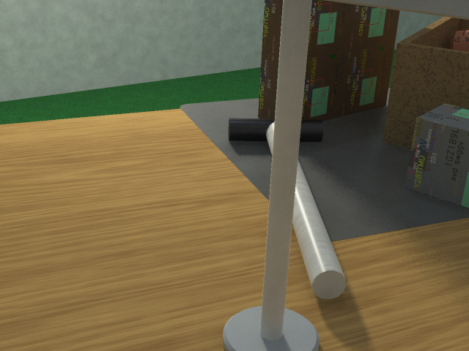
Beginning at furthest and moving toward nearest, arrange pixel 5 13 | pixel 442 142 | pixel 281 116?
1. pixel 5 13
2. pixel 442 142
3. pixel 281 116

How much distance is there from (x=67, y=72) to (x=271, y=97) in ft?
8.809

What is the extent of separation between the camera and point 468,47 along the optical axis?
0.848m

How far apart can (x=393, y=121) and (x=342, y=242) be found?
0.261 metres

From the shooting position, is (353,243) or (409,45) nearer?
(353,243)

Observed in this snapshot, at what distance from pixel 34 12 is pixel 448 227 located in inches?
113.88

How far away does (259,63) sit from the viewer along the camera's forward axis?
12.976 feet

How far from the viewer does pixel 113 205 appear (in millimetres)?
572

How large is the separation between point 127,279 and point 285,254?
0.148 meters

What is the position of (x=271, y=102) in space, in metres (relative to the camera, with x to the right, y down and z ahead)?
(0.047, -0.094, 0.786)

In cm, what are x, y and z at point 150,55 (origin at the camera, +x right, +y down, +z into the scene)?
(-47.5, -67.8, 350.2)

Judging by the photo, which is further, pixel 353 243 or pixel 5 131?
pixel 5 131

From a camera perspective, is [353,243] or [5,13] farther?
[5,13]

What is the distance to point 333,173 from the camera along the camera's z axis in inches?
25.89

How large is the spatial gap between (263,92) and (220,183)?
211 millimetres

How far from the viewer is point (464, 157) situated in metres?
0.580

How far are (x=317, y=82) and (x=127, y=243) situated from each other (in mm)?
376

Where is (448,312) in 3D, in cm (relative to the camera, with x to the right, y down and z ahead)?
(15.3, 9.8, 44.1)

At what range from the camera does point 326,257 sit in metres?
0.454

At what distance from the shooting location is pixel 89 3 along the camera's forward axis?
3.194m

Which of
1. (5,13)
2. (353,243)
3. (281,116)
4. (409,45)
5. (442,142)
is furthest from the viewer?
(5,13)

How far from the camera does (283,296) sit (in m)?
0.383

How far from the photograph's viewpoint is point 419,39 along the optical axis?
0.745m
